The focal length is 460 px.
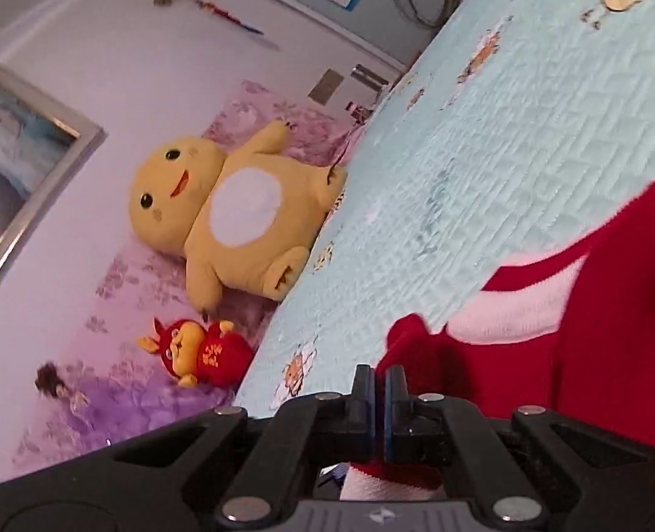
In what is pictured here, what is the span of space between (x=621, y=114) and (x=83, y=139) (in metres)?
1.828

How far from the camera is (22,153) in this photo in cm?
146.4

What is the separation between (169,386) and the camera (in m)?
1.151

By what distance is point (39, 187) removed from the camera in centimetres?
145.8

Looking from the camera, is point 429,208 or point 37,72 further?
point 37,72

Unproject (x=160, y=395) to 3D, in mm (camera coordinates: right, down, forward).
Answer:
(-447, 338, 1129)

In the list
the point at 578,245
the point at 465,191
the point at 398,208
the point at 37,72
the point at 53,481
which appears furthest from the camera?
the point at 37,72

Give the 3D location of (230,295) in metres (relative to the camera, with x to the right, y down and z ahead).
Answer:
(-0.277, 0.084, 1.294)

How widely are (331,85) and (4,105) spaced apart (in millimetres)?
1515

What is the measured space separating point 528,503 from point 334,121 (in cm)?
175.2

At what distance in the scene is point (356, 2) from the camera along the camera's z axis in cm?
203.2

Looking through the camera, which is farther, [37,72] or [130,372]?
[37,72]

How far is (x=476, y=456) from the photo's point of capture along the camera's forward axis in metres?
0.068

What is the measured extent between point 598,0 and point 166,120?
174.7 cm

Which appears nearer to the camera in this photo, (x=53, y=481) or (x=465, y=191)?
(x=53, y=481)

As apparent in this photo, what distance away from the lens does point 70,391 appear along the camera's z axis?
1.141m

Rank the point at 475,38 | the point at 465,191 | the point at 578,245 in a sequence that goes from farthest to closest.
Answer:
1. the point at 475,38
2. the point at 465,191
3. the point at 578,245

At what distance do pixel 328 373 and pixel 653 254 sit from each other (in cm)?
38.5

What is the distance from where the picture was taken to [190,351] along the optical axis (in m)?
1.138

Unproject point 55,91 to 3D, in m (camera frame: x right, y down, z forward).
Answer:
(-1.170, -0.721, 1.594)

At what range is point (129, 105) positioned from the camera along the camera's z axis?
66.88 inches

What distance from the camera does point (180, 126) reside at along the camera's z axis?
174.6cm

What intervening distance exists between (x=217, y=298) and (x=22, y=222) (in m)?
0.859
